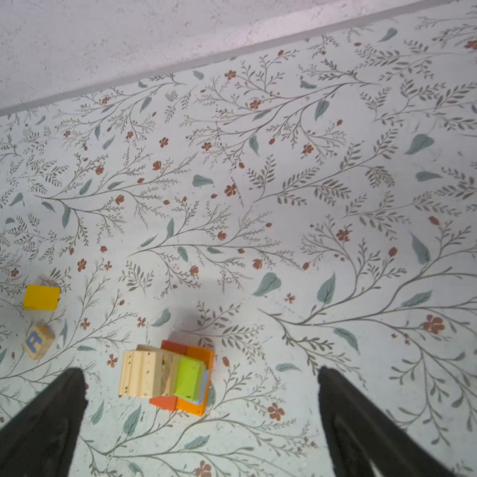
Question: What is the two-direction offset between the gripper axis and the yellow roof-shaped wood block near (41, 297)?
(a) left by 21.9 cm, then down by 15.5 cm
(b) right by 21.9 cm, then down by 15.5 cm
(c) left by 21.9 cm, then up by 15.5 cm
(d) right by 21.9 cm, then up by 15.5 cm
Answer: a

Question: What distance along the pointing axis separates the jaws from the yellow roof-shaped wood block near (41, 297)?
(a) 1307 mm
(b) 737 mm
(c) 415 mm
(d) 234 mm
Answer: d

